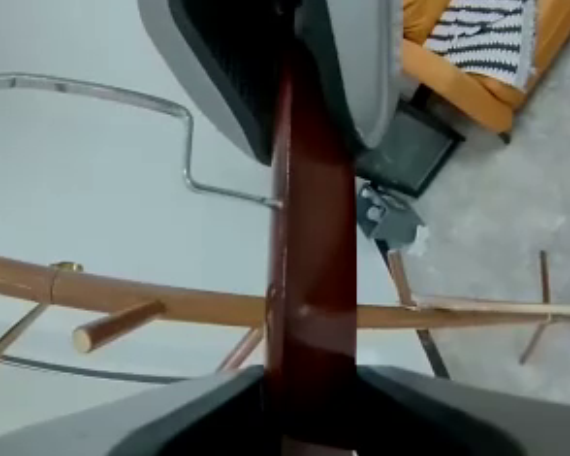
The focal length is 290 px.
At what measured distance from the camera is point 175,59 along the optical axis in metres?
0.107

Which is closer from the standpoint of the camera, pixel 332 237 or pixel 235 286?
pixel 332 237

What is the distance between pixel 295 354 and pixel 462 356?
1.292m

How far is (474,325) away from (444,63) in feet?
2.491

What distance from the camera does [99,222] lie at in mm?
952

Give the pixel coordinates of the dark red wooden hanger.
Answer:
(313, 255)

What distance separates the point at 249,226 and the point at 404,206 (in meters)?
0.769

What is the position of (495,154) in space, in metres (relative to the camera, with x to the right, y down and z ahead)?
(0.882, -0.310, 1.047)

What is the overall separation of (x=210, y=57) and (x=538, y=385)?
124.1 cm

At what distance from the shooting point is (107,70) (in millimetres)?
1123

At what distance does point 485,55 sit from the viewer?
74.8cm

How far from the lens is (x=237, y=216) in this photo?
1.278 m

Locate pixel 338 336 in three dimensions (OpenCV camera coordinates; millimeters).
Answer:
(18, 37, 94)

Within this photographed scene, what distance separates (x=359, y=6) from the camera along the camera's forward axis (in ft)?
0.214

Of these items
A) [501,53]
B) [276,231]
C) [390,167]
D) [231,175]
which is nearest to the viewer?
[276,231]

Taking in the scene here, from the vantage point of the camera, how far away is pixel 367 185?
1.427 m

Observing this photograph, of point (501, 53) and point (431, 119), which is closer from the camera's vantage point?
point (501, 53)

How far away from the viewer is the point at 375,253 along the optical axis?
145.4cm
